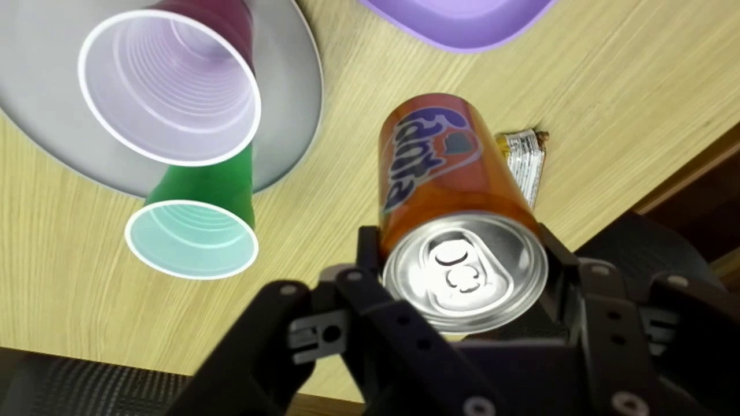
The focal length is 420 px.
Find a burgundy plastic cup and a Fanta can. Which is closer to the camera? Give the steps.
Burgundy plastic cup: pixel (165, 68), depth ≈ 29.6 cm
Fanta can: pixel (463, 256), depth ≈ 14.2 cm
Depths: 14.2 < 29.6
Closer: Fanta can
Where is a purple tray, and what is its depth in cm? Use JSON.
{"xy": [466, 26], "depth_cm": 33.1}
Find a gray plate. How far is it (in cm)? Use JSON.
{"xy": [44, 25], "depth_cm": 31.4}
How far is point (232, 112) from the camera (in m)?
0.283
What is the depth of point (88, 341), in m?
0.626
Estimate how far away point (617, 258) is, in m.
0.748
